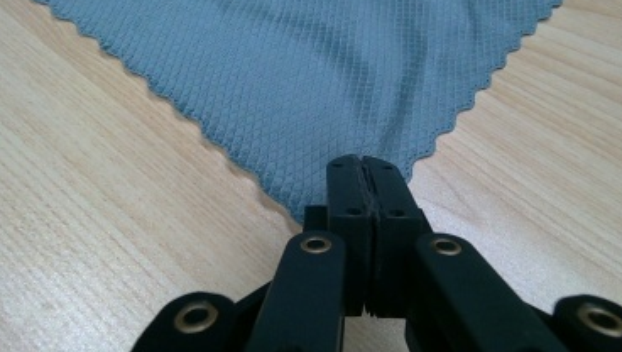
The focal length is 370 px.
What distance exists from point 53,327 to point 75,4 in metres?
0.122

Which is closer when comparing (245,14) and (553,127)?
(553,127)

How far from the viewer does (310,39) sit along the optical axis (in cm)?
14.4

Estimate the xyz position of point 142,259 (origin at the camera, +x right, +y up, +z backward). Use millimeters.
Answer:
(-47, -23, -104)

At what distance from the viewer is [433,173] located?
12.0 centimetres

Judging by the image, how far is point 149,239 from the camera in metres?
0.107

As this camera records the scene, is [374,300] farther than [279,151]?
No

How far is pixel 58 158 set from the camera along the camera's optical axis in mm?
118

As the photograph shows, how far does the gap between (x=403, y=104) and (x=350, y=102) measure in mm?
19

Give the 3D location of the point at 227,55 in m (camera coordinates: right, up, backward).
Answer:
(-0.031, 0.046, -0.140)

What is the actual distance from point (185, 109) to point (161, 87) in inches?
0.53

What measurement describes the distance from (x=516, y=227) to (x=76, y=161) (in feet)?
0.456

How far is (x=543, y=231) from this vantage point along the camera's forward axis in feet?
0.366

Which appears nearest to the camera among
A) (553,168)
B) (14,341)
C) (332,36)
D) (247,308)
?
(247,308)

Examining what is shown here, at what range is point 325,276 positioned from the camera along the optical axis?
61 mm

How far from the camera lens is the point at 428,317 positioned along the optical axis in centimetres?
6.5

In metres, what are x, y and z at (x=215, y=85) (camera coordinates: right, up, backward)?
(-0.034, 0.032, -0.133)

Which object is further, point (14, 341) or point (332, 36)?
point (332, 36)

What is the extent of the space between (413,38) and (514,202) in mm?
76

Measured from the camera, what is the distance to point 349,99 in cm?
13.2

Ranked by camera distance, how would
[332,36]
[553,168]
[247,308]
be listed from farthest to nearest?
[332,36]
[553,168]
[247,308]

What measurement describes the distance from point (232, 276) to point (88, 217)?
4.6cm

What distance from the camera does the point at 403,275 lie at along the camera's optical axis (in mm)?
74
